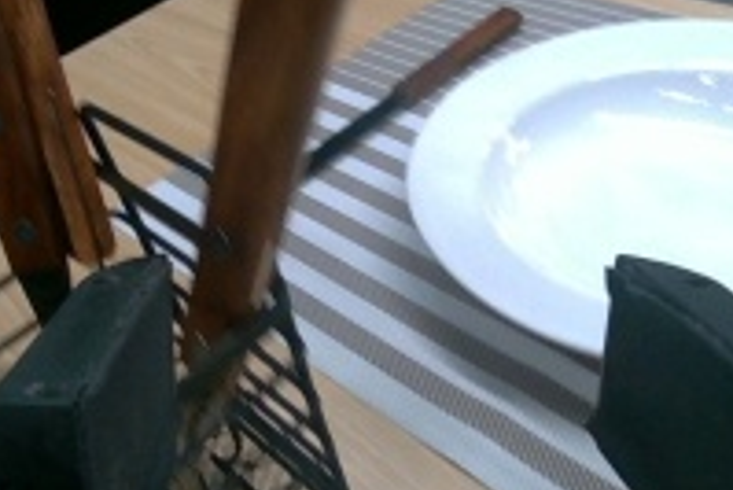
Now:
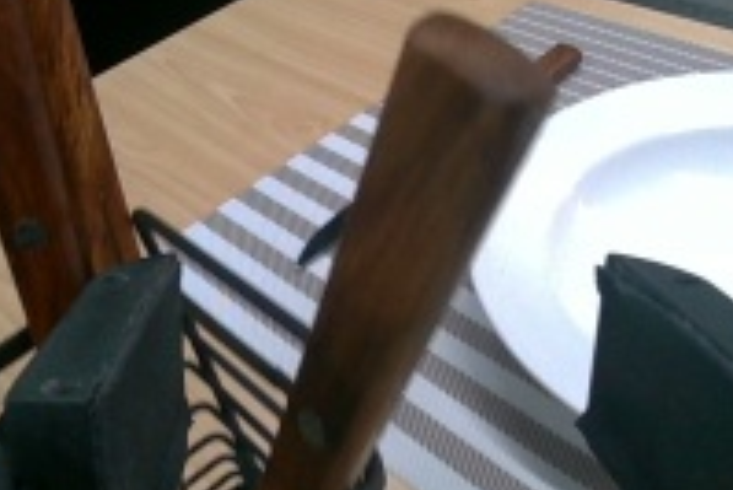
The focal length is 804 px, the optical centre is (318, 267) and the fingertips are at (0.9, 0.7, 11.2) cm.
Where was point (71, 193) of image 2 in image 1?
[24, 88]
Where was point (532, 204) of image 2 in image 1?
[466, 141]
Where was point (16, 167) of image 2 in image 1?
out of view
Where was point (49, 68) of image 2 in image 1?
out of view
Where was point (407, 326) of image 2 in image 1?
[274, 142]
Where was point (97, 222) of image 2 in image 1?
[48, 116]
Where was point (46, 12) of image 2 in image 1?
out of view
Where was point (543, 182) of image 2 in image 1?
[475, 123]
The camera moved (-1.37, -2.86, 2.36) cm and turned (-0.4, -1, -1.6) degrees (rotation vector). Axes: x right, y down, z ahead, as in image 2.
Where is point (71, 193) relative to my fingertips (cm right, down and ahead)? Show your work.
Same point in image 1: (24, 88)
Lens distortion: small
Corrected for the turn = (24, 88) rotated by (0.4, 1, 1.6) degrees = (45, 75)
Shift in y = 75 - 193 = -118 px
Pixels from centre = 75 - 267 = -192 px
Depth = (focal length · move down - pixels from centre · move ahead) / shift = (804 · (-2.86) - (-192) · 2.36) / (-118) = (-2299.44 - (-453.12)) / (-118) = -1846.32 / (-118) = 15.6 cm
Right of the camera = (x - centre x) · depth / focal length = (71 - 318) · 15.6 / 804 = -4.8 cm
Down from the camera = (y - centre y) · depth / focal length = (193 - 267) · 15.6 / 804 = -1.4 cm
Offset = (right, down, depth) - fingertips = (-4.8, -1.4, 15.6) - (0.9, 0.7, 11.2) = (-5.7, -2.1, 4.4) cm
Between the fingers? no
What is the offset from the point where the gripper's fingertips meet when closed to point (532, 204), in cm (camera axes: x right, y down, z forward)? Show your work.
Same point in image 1: (466, 141)
Lens distortion: small
Corrected for the turn = (466, 141) rotated by (0.4, 1, 1.6) degrees = (484, 139)
Shift in y = 139 - 204 = -65 px
Pixels from centre = 139 - 267 = -128 px
Depth = (focal length · move down - pixels from centre · move ahead) / shift = (804 · (-2.86) - (-128) · 2.36) / (-65) = (-2299.44 - (-302.08)) / (-65) = -1997.36 / (-65) = 30.7 cm
Right of the camera = (x - centre x) · depth / focal length = (532 - 318) · 30.7 / 804 = 8.2 cm
Down from the camera = (y - centre y) · depth / focal length = (204 - 267) · 30.7 / 804 = -2.4 cm
Offset = (right, down, depth) - fingertips = (8.2, -2.4, 30.7) - (0.9, 0.7, 11.2) = (7.3, -3.1, 19.5) cm
Between the fingers? no
